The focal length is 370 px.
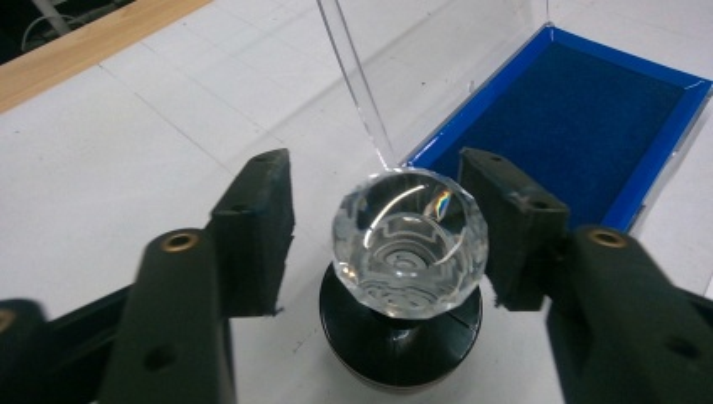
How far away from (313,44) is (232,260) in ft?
0.65

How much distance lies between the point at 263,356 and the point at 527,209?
0.346 feet

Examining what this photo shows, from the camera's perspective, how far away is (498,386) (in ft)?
0.40

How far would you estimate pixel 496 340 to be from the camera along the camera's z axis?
0.430 feet

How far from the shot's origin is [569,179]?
14.9 centimetres

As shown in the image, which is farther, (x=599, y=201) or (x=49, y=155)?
(x=49, y=155)

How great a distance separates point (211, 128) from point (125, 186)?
52mm

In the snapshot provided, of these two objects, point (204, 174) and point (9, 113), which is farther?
point (9, 113)

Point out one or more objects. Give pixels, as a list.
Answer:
- stamp (409, 244)

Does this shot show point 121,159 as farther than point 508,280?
Yes

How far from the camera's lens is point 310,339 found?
136mm

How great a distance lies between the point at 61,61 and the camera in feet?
0.91

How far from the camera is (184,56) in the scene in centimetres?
24.1

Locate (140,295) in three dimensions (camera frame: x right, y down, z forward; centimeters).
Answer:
(-3.6, 1.6, 6.1)

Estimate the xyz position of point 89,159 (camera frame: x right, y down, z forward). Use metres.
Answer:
(-0.144, -0.023, 0.196)

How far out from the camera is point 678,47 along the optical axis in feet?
0.69

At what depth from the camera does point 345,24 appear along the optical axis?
24.4 centimetres

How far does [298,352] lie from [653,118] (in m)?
0.18
